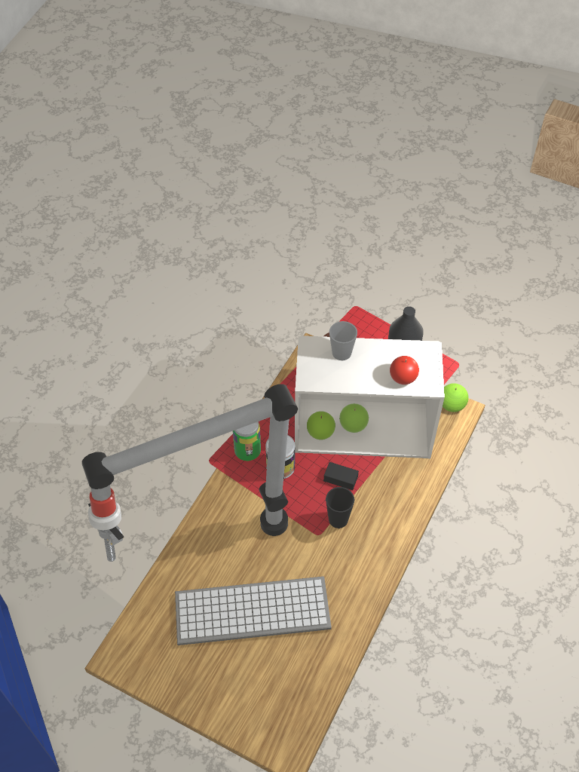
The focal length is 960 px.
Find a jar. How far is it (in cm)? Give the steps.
Position in the image: (247, 442)
Edges: (234, 442), (260, 440)
Size in pixels = √((260 - 234)² + (442 - 440)²) = 26 px
Actual size ≈ 6.7 cm
Depth = focal length · actual size / size in pixels = 960 · 6.7 / 26 = 247.4 cm
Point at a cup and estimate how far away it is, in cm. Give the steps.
Position in the image: (339, 506)
Edges: (340, 487), (340, 528)
Size in pixels = 528 - 487 = 41 px
Actual size ≈ 10.4 cm
Depth = focal length · actual size / size in pixels = 960 · 10.4 / 41 = 243.5 cm
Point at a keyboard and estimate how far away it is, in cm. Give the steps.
Position in the image: (252, 611)
Edges: (177, 618), (327, 602)
Size in pixels = √((327 - 177)² + (618 - 602)²) = 151 px
Actual size ≈ 35.5 cm
Depth = focal length · actual size / size in pixels = 960 · 35.5 / 151 = 225.7 cm
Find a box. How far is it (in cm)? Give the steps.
Position in the image: (341, 476)
Edges: (326, 471), (356, 480)
Size in pixels = √((356 - 326)² + (480 - 471)²) = 31 px
Actual size ≈ 8.1 cm
Depth = focal length · actual size / size in pixels = 960 · 8.1 / 31 = 250.8 cm
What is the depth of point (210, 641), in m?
2.21
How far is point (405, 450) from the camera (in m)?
2.51
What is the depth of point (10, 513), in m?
3.27
